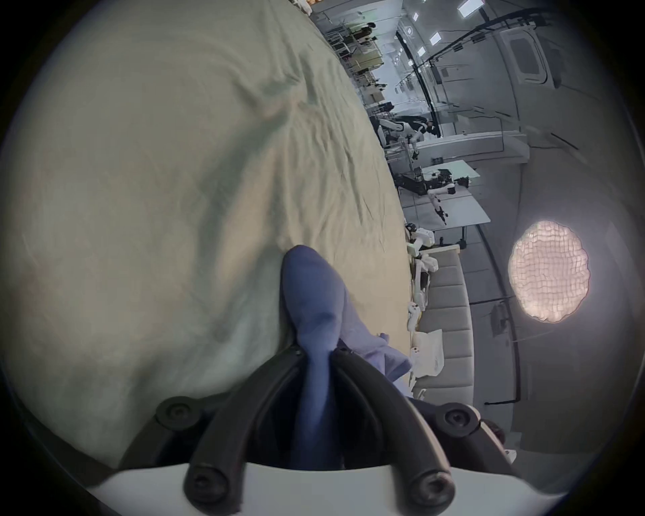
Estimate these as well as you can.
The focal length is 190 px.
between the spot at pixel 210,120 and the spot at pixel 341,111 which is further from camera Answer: the spot at pixel 341,111
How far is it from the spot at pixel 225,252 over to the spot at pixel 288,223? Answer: 0.056 metres
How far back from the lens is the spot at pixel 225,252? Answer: 0.085 metres
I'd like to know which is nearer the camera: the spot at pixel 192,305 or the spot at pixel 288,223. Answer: the spot at pixel 192,305
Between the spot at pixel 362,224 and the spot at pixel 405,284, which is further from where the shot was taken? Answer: the spot at pixel 405,284
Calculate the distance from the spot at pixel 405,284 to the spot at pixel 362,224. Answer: 0.540 metres
